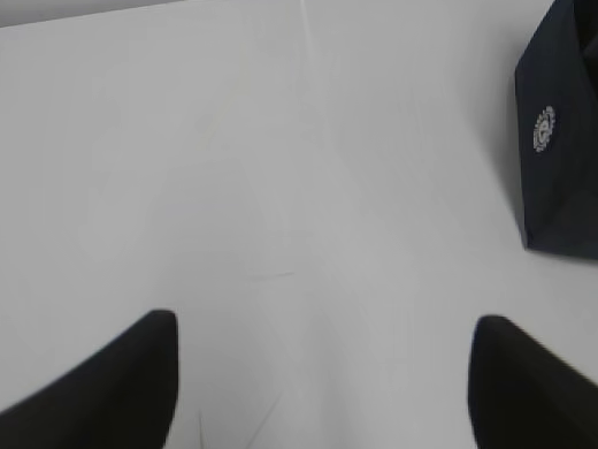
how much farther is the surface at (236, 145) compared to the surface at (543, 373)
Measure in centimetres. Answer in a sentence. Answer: The distance from the camera to the surface at (236, 145) exceeds that to the surface at (543, 373) by 39.4 cm.
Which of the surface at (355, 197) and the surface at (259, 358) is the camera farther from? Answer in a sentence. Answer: Of the surface at (355, 197) and the surface at (259, 358), the more distant from the viewpoint is the surface at (355, 197).
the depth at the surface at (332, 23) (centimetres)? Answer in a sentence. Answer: The distance from the camera to the surface at (332, 23) is 58.9 cm.
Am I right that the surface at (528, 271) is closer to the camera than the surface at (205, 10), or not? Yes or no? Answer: yes
